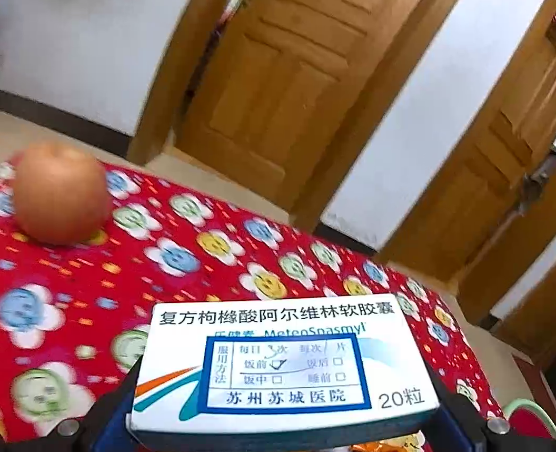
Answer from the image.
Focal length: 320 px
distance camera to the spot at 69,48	1.2 m
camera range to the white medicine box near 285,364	0.1 m
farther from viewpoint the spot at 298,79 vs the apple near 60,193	the spot at 298,79
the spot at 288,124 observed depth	1.6 m
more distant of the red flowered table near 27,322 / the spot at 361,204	the spot at 361,204
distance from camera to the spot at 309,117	1.6 m
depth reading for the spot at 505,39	1.0 m
